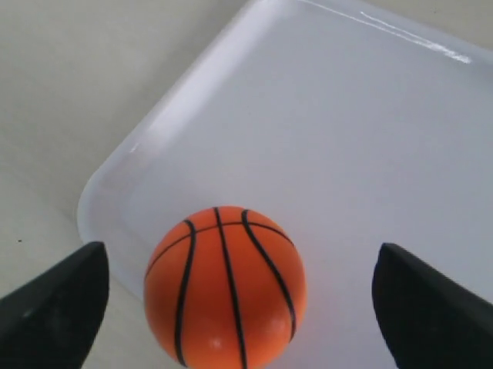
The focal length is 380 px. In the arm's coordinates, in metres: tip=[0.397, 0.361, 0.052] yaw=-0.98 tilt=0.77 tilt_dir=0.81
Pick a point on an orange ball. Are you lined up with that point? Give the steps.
Orange ball: at (225, 287)
Where the gripper would land if lowered straight down: (243, 269)
Gap right in the image ≈ -0.005 m
Gap up in the image ≈ -0.006 m
Image right, in the arm's axes = (cos(yaw), sin(yaw)) = (cos(-0.98), sin(-0.98)) = (0.557, -0.830)
Image up, in the arm's axes = (-sin(yaw), cos(yaw)) = (0.830, 0.557)
Move = gap right × image right + gap up × image up = -0.005 × (0.557, -0.830) + (-0.006) × (0.830, 0.557) = (-0.008, 0.001) m
Target = tip + move = (0.397, 0.361) + (-0.008, 0.001) = (0.389, 0.362) m
Length of the move = √((-0.008)² + 0.001²) = 0.008 m
Lined up (within 0.02 m)? 0.008 < 0.02, so yes
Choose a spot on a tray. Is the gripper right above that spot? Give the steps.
Tray: at (370, 124)
Where the gripper would land if lowered straight down: (243, 269)
Gap right in the image ≈ 0.053 m
Gap up in the image ≈ 0.077 m
Image right, in the arm's axes = (cos(yaw), sin(yaw)) = (cos(-0.98), sin(-0.98)) = (0.557, -0.830)
Image up, in the arm's axes = (-sin(yaw), cos(yaw)) = (0.830, 0.557)
Move = gap right × image right + gap up × image up = 0.053 × (0.557, -0.830) + 0.077 × (0.830, 0.557) = (0.093, -0.001) m
Target = tip + move = (0.397, 0.361) + (0.093, -0.001) = (0.490, 0.360) m
Length of the move = √(0.093² + (-0.001)²) = 0.093 m
Lined up (within 0.02 m)? 0.093 ≥ 0.02, so no
